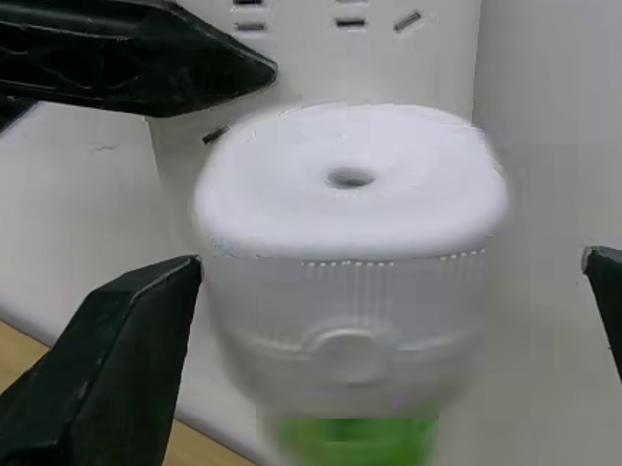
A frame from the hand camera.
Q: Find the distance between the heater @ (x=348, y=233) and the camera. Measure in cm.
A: 9 cm
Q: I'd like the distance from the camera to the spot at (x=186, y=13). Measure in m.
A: 0.13 m
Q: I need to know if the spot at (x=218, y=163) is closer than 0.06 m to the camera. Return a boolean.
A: false
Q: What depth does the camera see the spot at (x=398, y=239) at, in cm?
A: 8 cm
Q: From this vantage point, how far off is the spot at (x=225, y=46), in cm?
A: 13 cm
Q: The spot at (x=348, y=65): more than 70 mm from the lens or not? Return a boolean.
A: true
